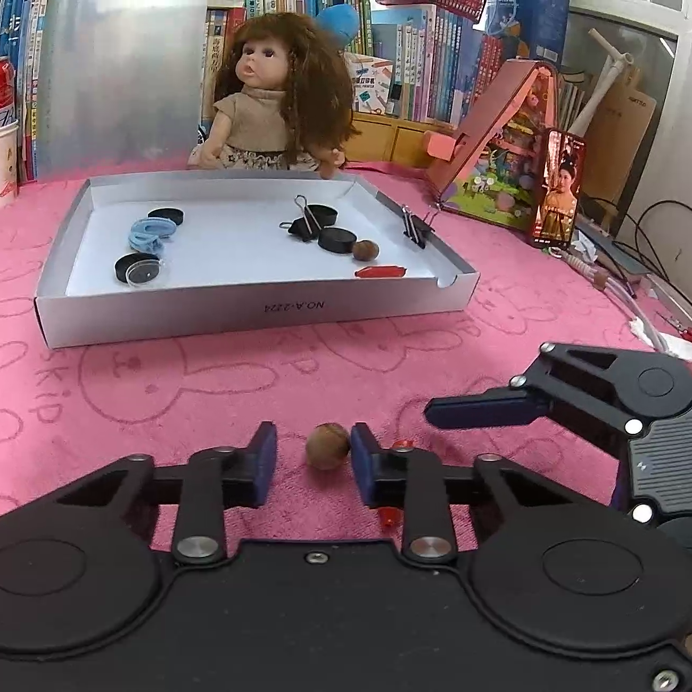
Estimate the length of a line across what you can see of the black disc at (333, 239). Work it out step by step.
Real size ≈ 3.0 cm
Opposite edges: (320, 234), (352, 246)
Size in pixels = √((352 - 320)² + (246 - 234)²) = 34 px
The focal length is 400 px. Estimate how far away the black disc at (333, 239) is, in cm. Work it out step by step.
Depth = focal length · real size / size in pixels = 400 · 3.0 / 34 = 35.3 cm
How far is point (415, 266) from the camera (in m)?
0.339
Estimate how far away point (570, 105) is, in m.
0.612
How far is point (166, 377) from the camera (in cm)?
20.0
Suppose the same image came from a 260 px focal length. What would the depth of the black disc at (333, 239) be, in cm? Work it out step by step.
Depth = focal length · real size / size in pixels = 260 · 3.0 / 34 = 22.9 cm
